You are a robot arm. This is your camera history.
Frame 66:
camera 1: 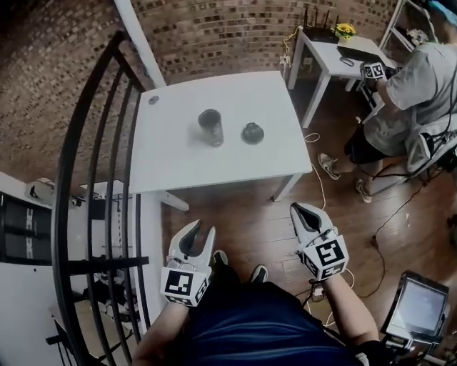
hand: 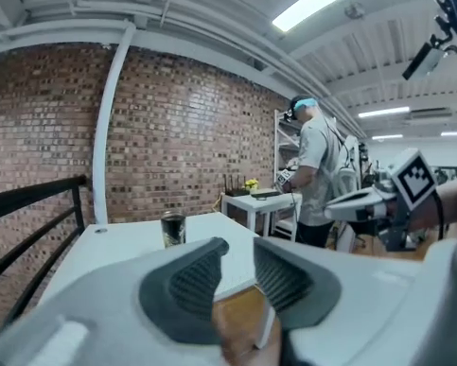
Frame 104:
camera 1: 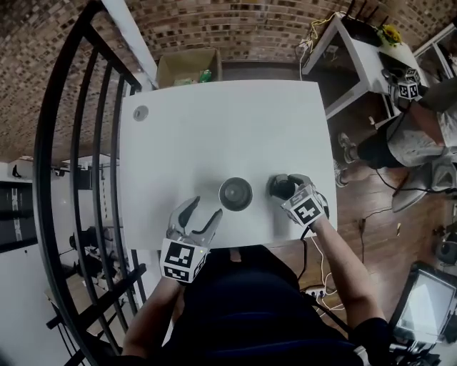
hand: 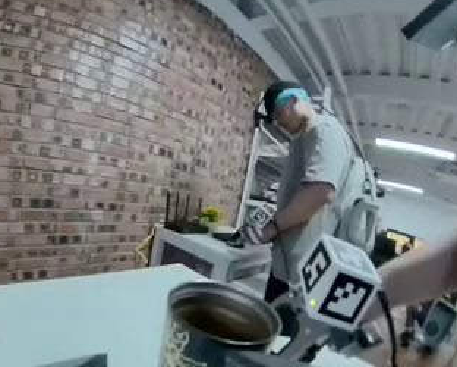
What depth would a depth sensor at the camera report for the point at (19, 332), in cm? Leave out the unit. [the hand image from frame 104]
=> 16.4
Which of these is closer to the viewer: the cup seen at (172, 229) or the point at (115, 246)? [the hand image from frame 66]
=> cup seen at (172, 229)
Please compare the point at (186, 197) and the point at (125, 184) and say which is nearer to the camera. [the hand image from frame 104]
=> point at (125, 184)
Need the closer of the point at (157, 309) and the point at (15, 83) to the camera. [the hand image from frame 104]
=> point at (157, 309)
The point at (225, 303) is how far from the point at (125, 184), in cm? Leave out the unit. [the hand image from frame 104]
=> 108.3
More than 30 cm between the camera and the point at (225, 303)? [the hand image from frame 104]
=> no
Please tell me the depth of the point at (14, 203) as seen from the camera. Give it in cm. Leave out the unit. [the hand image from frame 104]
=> 63.1
